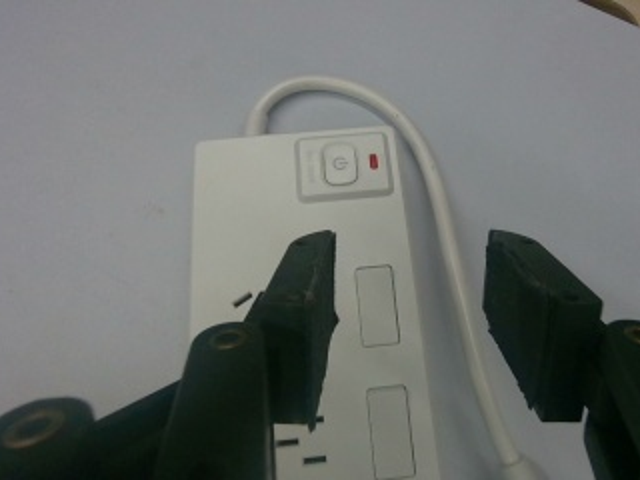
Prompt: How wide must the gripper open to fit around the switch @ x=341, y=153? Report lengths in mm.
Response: 13 mm

